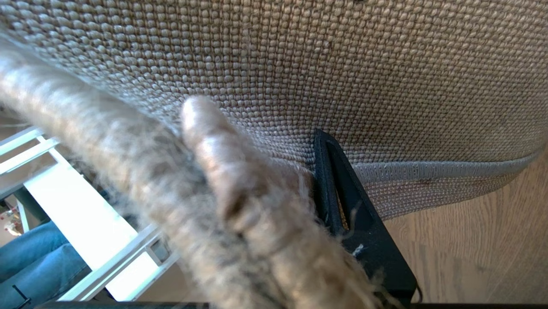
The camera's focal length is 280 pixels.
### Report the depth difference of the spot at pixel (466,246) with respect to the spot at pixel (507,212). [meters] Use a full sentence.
Along the optical axis, the spot at pixel (466,246) is offset behind the spot at pixel (507,212) by 0.083 m.

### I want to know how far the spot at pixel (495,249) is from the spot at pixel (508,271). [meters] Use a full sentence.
The 3D distance between the spot at pixel (495,249) and the spot at pixel (508,271) comes to 0.042 m.

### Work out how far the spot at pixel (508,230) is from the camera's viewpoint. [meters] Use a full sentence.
Seen from the camera, the spot at pixel (508,230) lies at a depth of 0.402 m.

